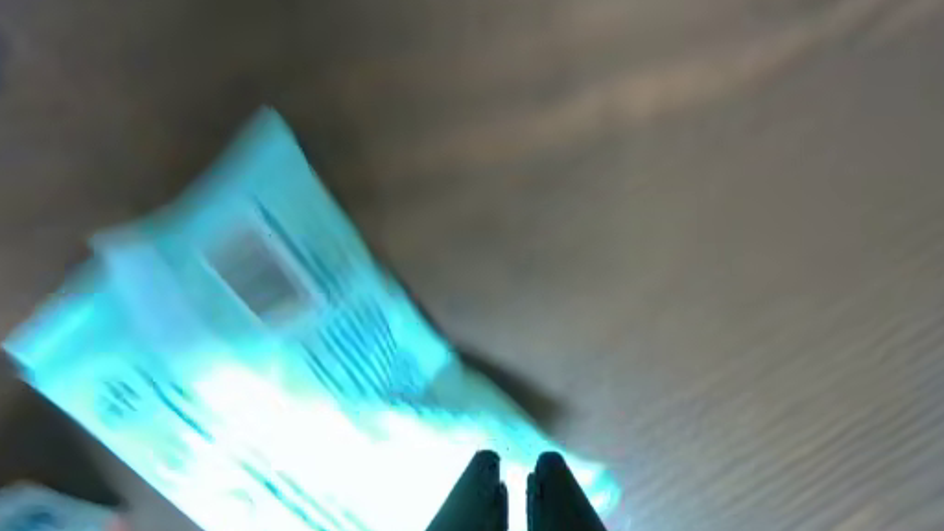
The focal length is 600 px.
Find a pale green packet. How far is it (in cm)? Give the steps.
Location: (242, 406)
Edges: (175, 501), (410, 304)
Apparent size = sqrt((410 - 175)^2 + (501 - 304)^2) = 307 px
Physical size ≈ 7.5 cm
Distance = focal length * physical size / apparent size = 600 * 7.5 / 307 = 14.7 cm
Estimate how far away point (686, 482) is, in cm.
18.3
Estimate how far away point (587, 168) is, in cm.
17.5
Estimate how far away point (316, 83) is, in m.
0.158
